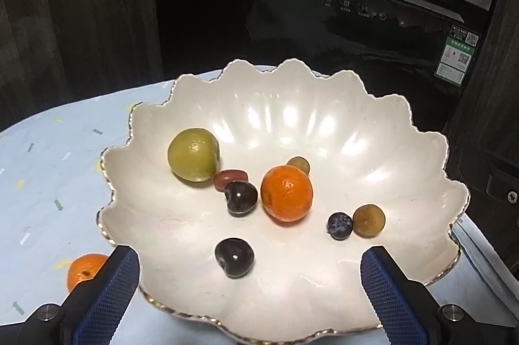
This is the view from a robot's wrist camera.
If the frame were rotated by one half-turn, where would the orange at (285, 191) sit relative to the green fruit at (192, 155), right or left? left
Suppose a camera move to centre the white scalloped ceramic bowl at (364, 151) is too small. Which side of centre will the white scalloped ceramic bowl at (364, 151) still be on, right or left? right
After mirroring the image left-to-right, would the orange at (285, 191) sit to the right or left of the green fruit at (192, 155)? left
